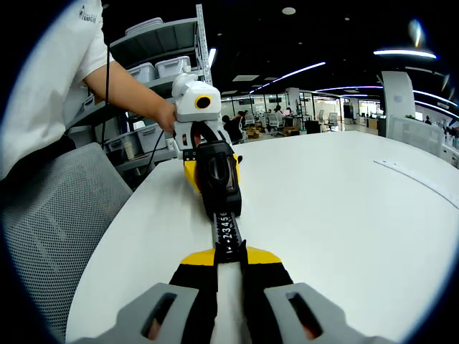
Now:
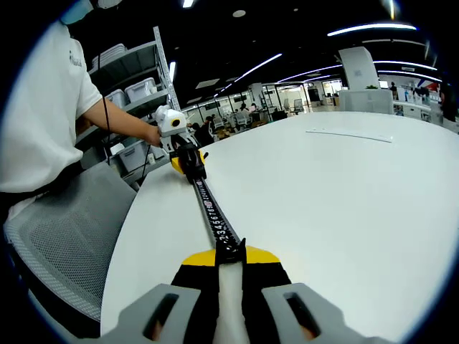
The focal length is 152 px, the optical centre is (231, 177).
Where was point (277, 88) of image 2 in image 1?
[313, 97]
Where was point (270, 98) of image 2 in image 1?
[305, 106]
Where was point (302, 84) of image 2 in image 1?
[338, 99]
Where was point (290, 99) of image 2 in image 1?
[326, 111]
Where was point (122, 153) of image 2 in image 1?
[141, 132]
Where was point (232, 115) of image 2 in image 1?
[265, 114]
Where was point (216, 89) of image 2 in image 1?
[253, 85]
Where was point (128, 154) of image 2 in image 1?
[147, 134]
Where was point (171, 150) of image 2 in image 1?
[188, 146]
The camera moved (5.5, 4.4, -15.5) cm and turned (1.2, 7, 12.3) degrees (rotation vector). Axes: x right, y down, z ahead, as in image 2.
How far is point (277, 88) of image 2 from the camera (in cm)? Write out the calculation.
In image 1: (313, 97)
Lens distortion: too large to triangulate
Depth ≈ 514.5 cm
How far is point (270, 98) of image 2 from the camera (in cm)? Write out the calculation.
In image 1: (305, 106)
Lens distortion: too large to triangulate
Depth ≈ 519.6 cm
